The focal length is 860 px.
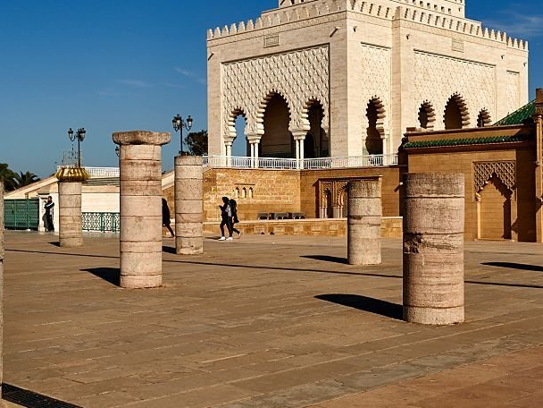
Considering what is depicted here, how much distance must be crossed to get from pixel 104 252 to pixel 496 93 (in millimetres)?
27800

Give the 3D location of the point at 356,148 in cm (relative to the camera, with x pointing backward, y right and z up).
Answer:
(-3461, 344, 221)

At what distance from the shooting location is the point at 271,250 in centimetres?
1765

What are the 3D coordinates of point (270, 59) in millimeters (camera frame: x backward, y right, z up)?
(-37597, -58, 6320)

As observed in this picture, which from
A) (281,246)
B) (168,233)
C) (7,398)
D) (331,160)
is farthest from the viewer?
(331,160)

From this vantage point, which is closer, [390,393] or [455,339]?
[390,393]

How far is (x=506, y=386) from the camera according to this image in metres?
5.26

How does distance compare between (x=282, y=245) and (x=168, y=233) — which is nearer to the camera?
(x=282, y=245)

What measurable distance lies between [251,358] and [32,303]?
3938mm

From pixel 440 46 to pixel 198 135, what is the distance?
33.5m

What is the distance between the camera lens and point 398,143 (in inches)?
1456

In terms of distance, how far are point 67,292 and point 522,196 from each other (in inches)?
580

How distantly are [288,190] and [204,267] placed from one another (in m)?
19.7

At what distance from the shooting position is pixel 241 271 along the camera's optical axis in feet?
41.9

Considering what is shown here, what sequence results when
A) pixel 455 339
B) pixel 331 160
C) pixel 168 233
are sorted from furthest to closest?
pixel 331 160 → pixel 168 233 → pixel 455 339

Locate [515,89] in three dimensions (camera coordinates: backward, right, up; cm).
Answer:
(-4200, 1199, 563)

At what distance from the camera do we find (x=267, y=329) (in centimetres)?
744

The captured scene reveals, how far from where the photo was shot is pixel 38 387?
5360 millimetres

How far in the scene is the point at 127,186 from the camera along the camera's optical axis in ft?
36.7

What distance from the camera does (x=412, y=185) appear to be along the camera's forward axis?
7757 millimetres

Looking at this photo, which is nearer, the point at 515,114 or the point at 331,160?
the point at 515,114

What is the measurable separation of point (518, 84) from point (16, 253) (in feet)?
102

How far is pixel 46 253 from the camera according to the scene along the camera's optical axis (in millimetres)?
17427
